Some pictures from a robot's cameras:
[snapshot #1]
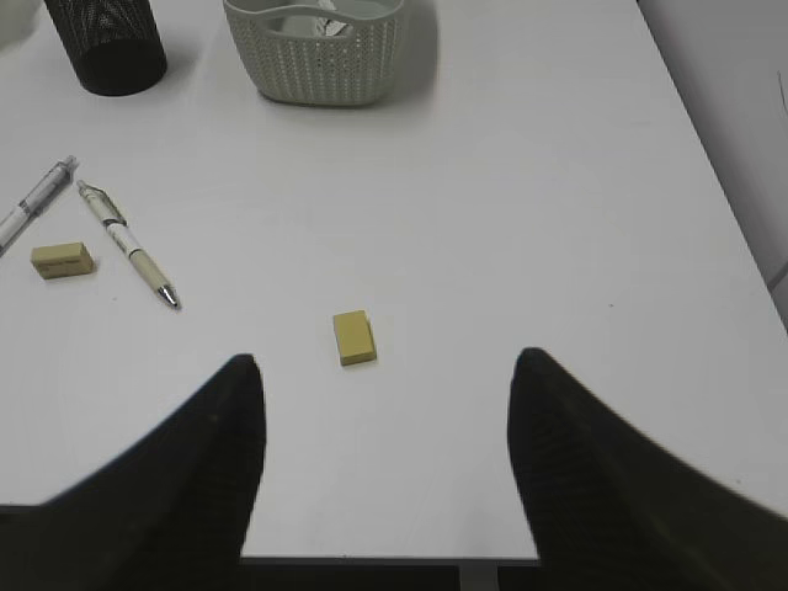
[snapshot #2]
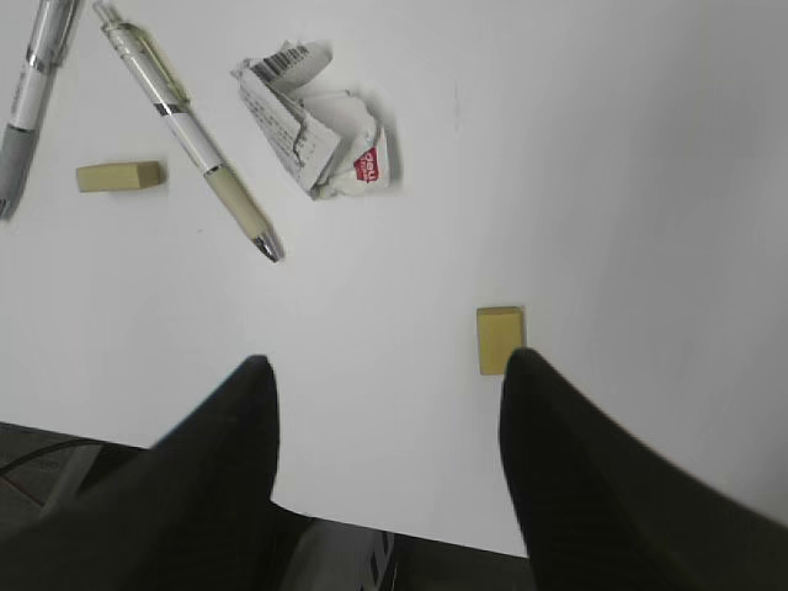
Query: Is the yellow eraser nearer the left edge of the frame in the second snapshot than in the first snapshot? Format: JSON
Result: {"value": "no"}
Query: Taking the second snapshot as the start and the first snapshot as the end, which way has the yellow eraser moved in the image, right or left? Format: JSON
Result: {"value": "left"}
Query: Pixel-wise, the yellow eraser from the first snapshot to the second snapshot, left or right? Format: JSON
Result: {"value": "right"}
